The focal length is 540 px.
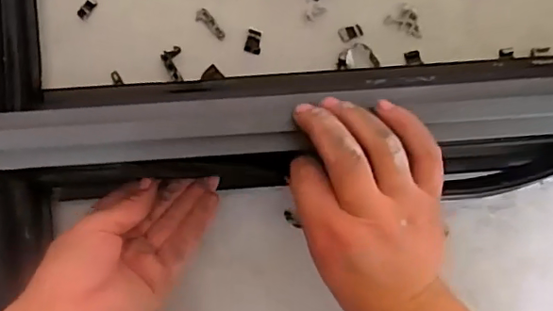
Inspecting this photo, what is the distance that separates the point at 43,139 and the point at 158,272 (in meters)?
0.116

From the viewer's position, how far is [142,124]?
348 mm

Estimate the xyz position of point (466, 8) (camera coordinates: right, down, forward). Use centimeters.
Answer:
(14.7, -11.5, 44.5)

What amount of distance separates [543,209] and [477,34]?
5.78 inches

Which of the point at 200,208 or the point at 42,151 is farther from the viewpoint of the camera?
the point at 200,208

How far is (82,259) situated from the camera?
30.6cm

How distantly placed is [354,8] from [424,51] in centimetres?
6.4

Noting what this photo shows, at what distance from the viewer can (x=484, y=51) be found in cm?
44.3

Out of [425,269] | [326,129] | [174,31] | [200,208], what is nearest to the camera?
[326,129]

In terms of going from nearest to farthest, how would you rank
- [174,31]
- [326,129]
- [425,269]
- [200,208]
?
[326,129]
[425,269]
[200,208]
[174,31]

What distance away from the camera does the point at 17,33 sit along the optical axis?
0.380 meters

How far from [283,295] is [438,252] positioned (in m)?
0.126

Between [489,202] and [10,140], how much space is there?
35.7 cm

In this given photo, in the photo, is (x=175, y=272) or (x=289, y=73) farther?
(x=289, y=73)

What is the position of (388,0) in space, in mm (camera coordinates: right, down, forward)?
(86, -121, 436)

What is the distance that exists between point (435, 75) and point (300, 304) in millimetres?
199

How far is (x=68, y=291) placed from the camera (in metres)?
0.290

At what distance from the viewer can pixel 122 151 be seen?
0.350 meters

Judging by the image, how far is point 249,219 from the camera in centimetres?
40.8

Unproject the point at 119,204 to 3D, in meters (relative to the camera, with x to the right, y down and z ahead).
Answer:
(-0.105, 0.033, 0.349)

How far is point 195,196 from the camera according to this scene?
381 mm

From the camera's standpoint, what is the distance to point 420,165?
32.0 centimetres

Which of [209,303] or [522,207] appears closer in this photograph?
[209,303]
